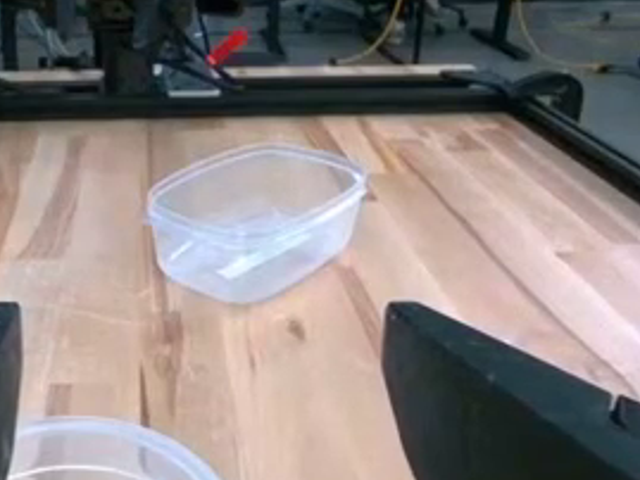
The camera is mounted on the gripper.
Question: Tell me how far it is between pixel (453,447) and pixel (472,41).
A) 208 centimeters
B) 436 centimeters
Answer: B) 436 centimeters

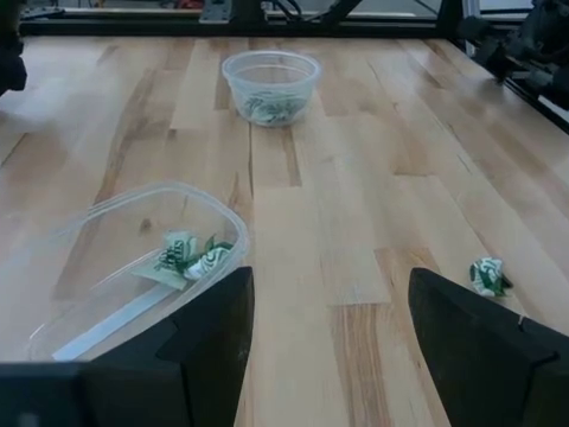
Question: Tell me how far it is between pixel (295,204) and pixel (413,153).
A) 10 centimeters
B) 22 centimeters
C) 15 centimeters
D) 34 centimeters
Answer: C) 15 centimeters

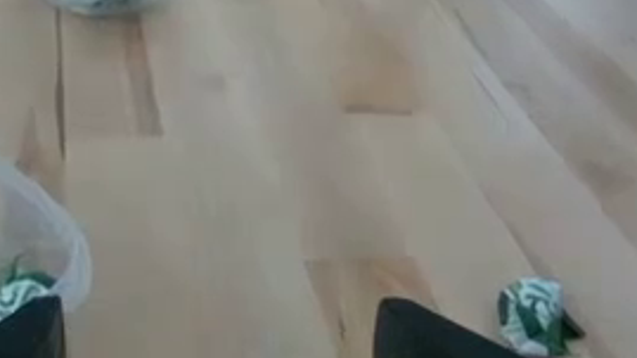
Question: Tell me how far it is between pixel (285,141) and pixel (136,13).
A) 30 centimeters
B) 20 centimeters
C) 13 centimeters
D) 9 centimeters
Answer: C) 13 centimeters

